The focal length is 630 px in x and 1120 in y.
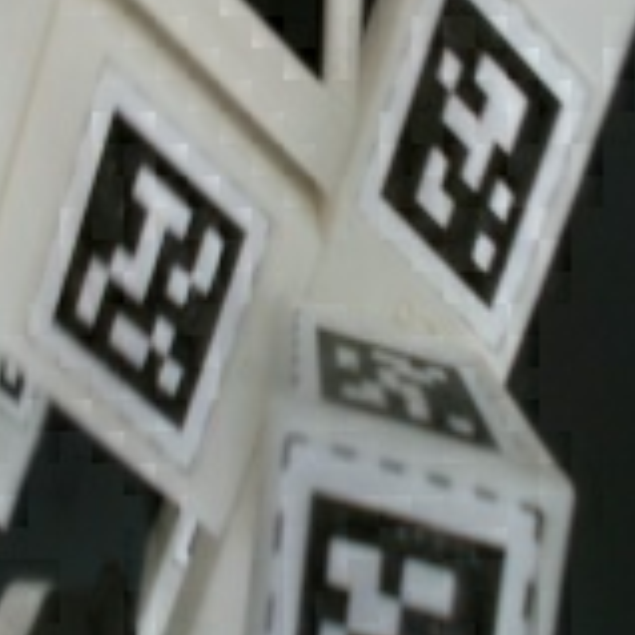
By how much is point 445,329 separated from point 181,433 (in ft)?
0.139

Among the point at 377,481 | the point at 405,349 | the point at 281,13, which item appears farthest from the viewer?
the point at 281,13

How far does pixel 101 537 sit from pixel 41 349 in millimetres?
115

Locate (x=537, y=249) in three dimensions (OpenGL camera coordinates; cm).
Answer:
(3.4, 0.6, -9.7)

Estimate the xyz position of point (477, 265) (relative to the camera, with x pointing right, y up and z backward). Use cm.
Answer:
(2.5, 0.5, -9.7)

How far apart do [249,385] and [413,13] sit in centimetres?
4.0

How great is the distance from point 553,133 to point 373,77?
0.028 meters

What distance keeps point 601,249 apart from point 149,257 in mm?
150

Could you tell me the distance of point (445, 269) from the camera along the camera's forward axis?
0.097 m

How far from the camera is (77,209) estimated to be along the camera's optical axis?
9.3 centimetres

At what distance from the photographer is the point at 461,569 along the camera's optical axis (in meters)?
0.066

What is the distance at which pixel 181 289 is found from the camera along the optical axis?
9.7 cm

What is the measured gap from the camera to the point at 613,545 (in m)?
0.210

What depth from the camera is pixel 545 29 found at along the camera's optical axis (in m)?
0.092

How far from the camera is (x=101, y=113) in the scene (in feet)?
0.300

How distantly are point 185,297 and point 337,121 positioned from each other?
0.028 m

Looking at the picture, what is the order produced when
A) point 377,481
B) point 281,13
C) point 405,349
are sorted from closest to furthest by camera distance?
point 377,481, point 405,349, point 281,13

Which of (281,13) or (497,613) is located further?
(281,13)

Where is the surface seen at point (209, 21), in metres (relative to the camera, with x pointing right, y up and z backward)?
(-0.016, 0.025, -0.097)

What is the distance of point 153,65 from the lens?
0.093 metres

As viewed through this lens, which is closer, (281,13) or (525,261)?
(525,261)

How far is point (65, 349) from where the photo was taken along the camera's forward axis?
0.096m

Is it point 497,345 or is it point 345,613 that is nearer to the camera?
point 345,613
